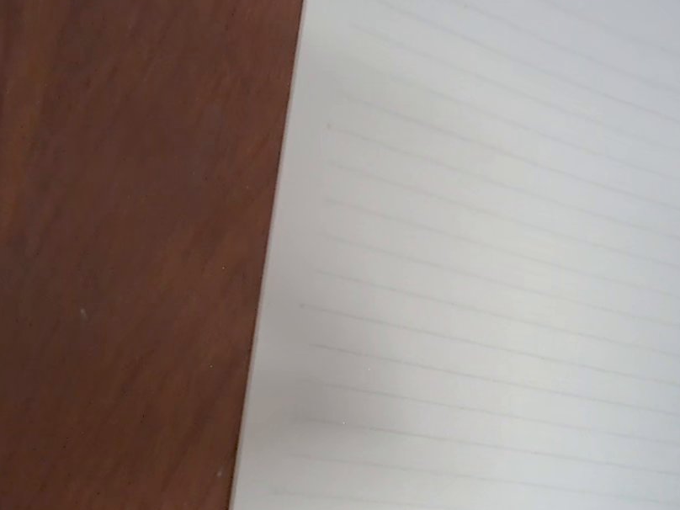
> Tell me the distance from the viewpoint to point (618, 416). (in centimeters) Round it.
16
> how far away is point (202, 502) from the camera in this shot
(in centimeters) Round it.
12
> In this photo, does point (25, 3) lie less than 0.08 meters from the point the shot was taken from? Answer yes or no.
no
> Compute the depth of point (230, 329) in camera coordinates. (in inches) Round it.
5
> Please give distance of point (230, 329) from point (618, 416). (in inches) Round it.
5
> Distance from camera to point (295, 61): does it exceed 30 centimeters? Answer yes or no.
no
